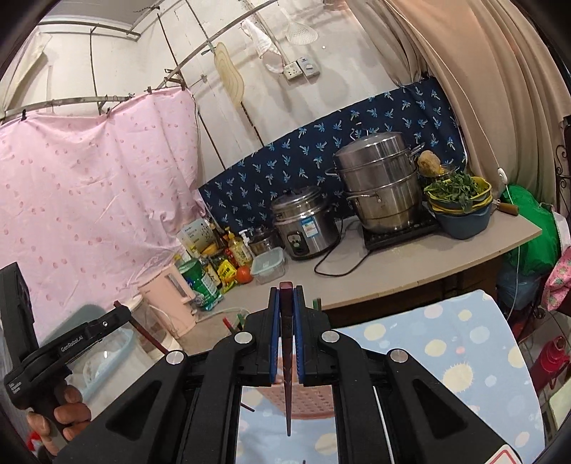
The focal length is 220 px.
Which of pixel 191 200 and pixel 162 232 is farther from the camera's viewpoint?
pixel 191 200

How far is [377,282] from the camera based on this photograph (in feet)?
1.936

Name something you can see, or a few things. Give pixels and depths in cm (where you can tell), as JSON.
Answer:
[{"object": "dotted cloth", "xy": [446, 343], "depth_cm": 32.7}, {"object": "pink basket", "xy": [311, 403], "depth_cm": 30.3}, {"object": "dark red chopstick", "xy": [287, 321]}]

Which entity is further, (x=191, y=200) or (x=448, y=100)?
(x=191, y=200)

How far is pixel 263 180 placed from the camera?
112.7cm

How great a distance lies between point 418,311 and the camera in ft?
1.468

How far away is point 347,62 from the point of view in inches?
33.40

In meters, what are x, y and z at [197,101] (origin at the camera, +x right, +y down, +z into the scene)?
(-0.560, -0.869, 1.107)

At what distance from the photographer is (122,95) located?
0.848 m

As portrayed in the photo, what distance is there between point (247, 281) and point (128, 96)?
125.0cm

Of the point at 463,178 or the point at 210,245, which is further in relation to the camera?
the point at 210,245

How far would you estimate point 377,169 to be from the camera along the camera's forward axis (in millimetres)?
622

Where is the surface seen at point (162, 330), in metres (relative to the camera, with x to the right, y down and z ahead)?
(-0.452, 0.329, 0.661)

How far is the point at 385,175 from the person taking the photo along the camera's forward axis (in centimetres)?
62.1

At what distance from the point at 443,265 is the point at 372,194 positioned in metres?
0.308

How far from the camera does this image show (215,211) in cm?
129.4

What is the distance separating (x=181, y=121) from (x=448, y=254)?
141.8cm

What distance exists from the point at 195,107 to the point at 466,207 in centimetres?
145.3
